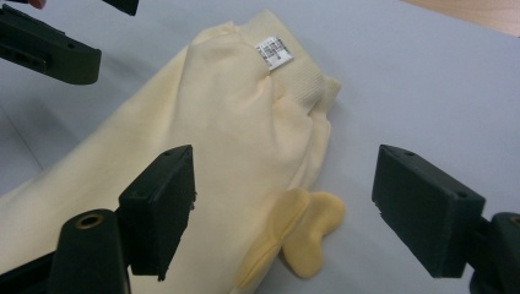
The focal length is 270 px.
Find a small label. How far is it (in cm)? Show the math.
Pixel: (271, 48)
Edge pixels: (264, 58), (284, 45)
Apparent size = sqrt((284 - 264)^2 + (58 - 45)^2) = 24 px
Real size: about 1.4 cm
Depth = focal length * real size / apparent size = 270 * 1.4 / 24 = 15.8 cm
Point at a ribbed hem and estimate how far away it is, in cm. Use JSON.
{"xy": [298, 75], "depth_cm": 15.1}
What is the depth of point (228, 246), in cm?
13.0
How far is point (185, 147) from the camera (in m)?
0.097
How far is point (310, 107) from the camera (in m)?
0.153
